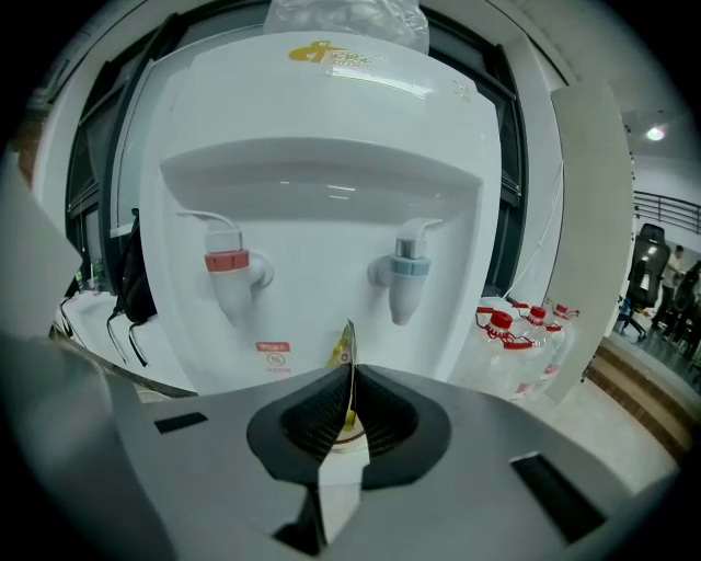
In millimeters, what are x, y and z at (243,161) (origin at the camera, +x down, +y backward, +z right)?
(-77, -82, -70)

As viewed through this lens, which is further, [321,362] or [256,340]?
[321,362]

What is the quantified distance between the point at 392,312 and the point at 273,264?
0.337 feet

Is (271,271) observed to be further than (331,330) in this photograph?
No

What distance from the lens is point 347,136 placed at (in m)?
0.080

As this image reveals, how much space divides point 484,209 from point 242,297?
196 millimetres

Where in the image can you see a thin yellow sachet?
(342,348)

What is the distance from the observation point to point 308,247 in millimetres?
131

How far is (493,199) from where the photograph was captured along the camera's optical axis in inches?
4.30

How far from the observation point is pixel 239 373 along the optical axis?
0.520 ft

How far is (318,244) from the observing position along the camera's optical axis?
132 mm

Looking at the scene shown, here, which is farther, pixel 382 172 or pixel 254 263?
pixel 254 263

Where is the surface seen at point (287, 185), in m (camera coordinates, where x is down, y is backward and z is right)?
(-0.068, -0.104, -0.046)

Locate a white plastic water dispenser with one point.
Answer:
[328, 164]

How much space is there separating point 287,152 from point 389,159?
0.211ft

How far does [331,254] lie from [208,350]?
172 millimetres

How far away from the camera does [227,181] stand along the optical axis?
9.0 cm

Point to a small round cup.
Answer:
[340,443]

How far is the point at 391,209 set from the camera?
12.5 centimetres

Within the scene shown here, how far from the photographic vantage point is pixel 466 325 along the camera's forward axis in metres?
0.149
